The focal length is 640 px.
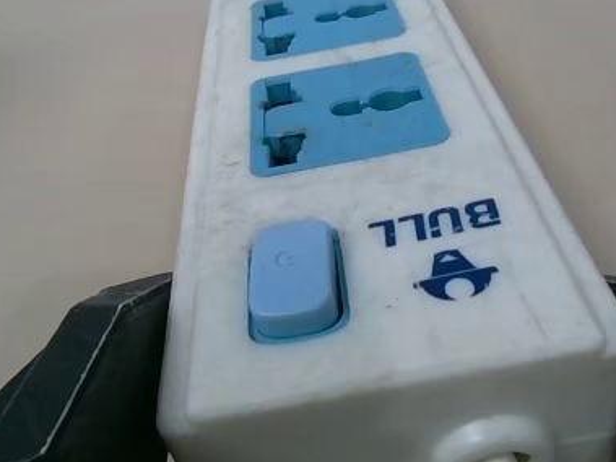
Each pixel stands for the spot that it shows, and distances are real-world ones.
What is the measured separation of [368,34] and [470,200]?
0.06 metres

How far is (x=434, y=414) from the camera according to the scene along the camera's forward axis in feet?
0.25

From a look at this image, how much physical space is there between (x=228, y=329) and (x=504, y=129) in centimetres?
5.6

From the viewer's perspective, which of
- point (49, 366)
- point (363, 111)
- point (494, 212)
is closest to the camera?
point (49, 366)

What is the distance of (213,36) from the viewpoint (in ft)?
0.49

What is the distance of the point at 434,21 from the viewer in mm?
135

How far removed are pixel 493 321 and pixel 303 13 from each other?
0.317 feet

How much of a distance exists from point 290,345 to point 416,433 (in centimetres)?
1.9

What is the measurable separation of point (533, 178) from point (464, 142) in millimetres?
14

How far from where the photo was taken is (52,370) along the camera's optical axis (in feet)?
0.23

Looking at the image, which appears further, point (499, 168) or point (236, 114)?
point (236, 114)

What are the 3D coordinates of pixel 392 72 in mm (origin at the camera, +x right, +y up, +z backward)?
(16, 30, -122)

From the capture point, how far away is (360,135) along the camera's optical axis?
10.9 cm

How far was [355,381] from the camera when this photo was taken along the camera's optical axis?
0.238 ft

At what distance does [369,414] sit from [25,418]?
0.04 metres

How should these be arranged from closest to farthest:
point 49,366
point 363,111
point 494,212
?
point 49,366 < point 494,212 < point 363,111

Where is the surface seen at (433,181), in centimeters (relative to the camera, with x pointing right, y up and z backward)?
(1.9, 0.8, -9.7)

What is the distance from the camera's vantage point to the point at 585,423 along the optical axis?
0.08 metres

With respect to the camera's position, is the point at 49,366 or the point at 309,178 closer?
the point at 49,366

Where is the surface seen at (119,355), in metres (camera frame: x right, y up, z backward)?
(-0.022, -0.014, -0.075)

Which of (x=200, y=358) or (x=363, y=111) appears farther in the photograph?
(x=363, y=111)

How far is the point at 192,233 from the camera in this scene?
9.8 cm

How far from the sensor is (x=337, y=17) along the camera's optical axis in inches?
5.73
